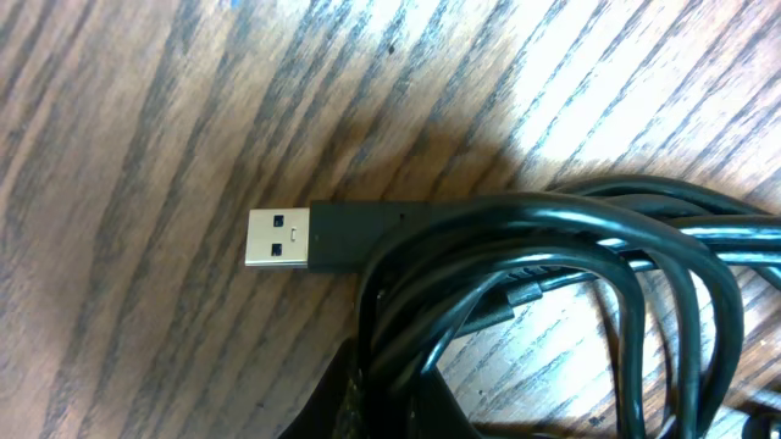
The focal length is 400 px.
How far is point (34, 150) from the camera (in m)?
0.08
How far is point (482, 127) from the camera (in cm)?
8.2
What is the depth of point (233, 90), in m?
0.08
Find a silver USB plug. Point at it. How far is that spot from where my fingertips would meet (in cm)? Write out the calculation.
Where the fingertips would meet: pixel (387, 360), depth ≈ 9.5 cm
Silver USB plug: pixel (277, 231), depth ≈ 8.6 cm
Forward = object depth − fingertip depth = 8.6 − 9.5 = -0.9 cm
Right of the fingertips ≈ -2.4 cm
Down from the fingertips ≈ -3.1 cm
Total distance = √(forward² + right² + down²) = √((-0.9)² + (-2.4)² + (-3.1)²) = 4.0 cm
